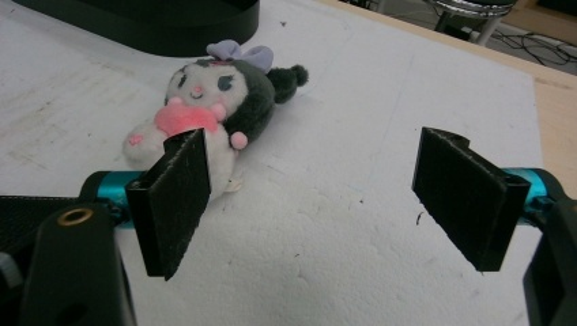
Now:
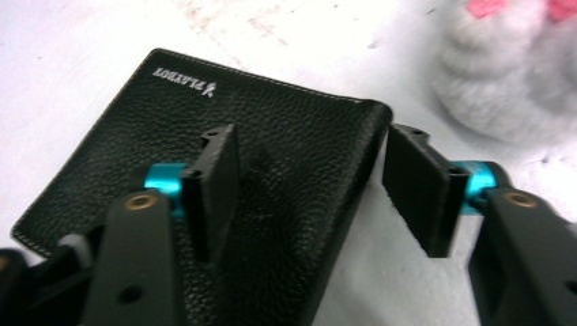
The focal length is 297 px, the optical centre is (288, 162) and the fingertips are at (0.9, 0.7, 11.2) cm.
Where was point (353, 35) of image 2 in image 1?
[102, 154]
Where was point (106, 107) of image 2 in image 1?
out of view
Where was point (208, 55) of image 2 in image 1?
out of view
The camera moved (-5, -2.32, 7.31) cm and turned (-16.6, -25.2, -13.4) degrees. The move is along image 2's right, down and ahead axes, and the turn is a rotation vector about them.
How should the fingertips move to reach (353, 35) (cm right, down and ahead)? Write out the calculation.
Match in image 1: (102, 154)
Lens distortion: small
With the camera's turn undone = (102, 154) rotated by (16.6, 25.2, 13.4) degrees = (262, 46)
Disparity in x = 262 - 353 = -91 px
Pixels from centre = 262 - 288 = -26 px
Depth = (focal length × move right - pixels from centre × move ahead) / disparity = (297 × (-5) - (-26) × 7.31) / (-91) = (-1485 - (-190.06)) / (-91) = -1294.94 / (-91) = 14.2 cm
Right of the camera = (x - centre x) × depth / focal length = (353 - 288) × 14.2 / 297 = 3.1 cm
Down from the camera = (y - centre y) × depth / focal length = (35 - 162) × 14.2 / 297 = -6.1 cm
Offset = (right, down, depth) - fingertips = (3.1, -6.1, 14.2) - (0.9, 0.7, 11.2) = (2.2, -6.8, 3.0) cm
Between the fingers? no
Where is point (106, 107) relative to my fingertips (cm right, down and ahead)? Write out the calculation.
Match in image 1: out of view, so can't triangulate
Estimated depth ≈ 14.4 cm
Right of the camera = (x - centre x) × depth / focal length = (106 - 288) × 14.4 / 297 = -8.8 cm
Down from the camera = (y - centre y) × depth / focal length = (107 - 162) × 14.4 / 297 = -2.7 cm
Offset = (right, down, depth) - fingertips = (-8.8, -2.7, 14.4) - (0.9, 0.7, 11.2) = (-9.7, -3.4, 3.2) cm
Between the fingers? no
